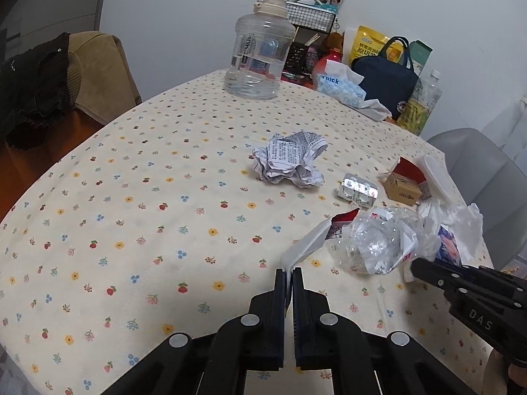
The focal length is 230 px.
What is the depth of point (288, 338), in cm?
13.8
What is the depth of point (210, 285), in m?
0.150
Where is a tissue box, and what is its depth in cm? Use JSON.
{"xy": [335, 84], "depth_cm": 53.3}
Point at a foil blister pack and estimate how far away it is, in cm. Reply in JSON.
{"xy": [357, 193], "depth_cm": 24.3}
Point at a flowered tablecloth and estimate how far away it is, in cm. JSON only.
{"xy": [137, 221], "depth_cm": 16.4}
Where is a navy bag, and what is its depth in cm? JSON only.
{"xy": [387, 79], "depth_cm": 57.8}
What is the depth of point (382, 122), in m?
0.550
